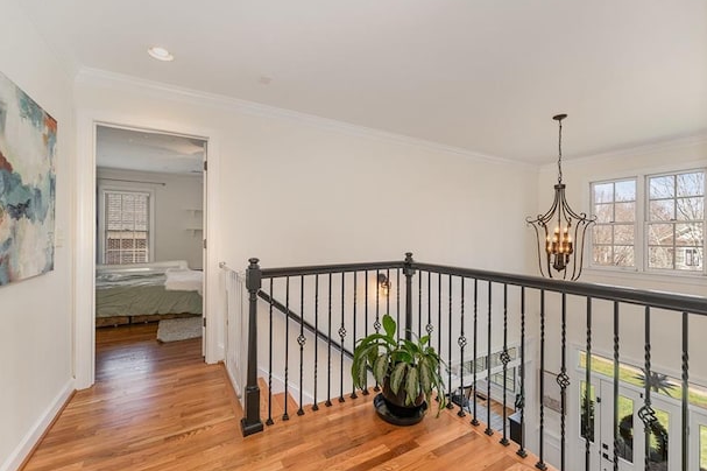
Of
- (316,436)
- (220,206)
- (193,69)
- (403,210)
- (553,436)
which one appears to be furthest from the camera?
(553,436)

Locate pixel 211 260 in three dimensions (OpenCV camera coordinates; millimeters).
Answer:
(-1319, 232, 3013)

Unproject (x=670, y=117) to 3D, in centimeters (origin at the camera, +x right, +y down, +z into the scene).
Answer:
(339, -127, 346)

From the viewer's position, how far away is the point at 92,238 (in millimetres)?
2614

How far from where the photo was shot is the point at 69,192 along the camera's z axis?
249cm

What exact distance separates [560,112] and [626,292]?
8.90 ft

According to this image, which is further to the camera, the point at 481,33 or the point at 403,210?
the point at 403,210

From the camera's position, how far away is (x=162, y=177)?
7135mm

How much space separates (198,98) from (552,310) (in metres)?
6.07

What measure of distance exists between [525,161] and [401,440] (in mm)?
5023

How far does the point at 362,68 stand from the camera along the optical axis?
2.52m

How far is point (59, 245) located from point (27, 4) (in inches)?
58.0

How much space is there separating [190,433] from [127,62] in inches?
105

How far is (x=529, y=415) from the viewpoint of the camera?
5848mm

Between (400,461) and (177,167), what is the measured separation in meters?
6.61

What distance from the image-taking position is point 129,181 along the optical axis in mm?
6772

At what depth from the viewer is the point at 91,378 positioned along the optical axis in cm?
260

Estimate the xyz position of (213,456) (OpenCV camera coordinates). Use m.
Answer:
(-0.78, 1.23, 1.81)

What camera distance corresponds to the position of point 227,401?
239 cm

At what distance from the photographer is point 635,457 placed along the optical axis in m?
4.57

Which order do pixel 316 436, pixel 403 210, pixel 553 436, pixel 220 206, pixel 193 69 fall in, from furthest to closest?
1. pixel 553 436
2. pixel 403 210
3. pixel 220 206
4. pixel 193 69
5. pixel 316 436

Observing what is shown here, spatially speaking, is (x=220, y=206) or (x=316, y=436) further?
(x=220, y=206)

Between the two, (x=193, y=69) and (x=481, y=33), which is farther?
(x=193, y=69)
